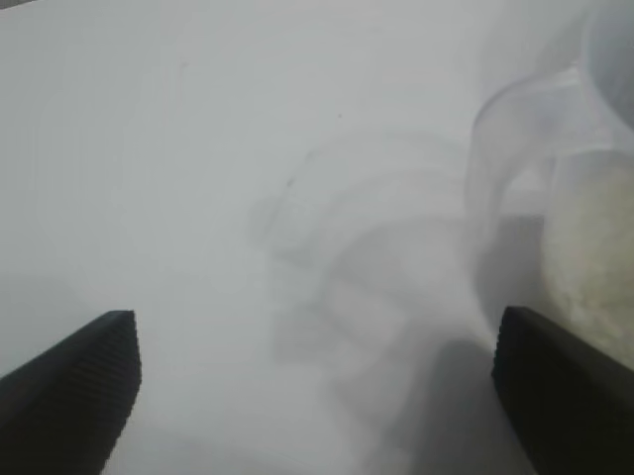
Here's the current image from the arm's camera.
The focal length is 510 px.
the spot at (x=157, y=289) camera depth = 17.1 centimeters
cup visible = yes
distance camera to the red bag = no red bag in this image
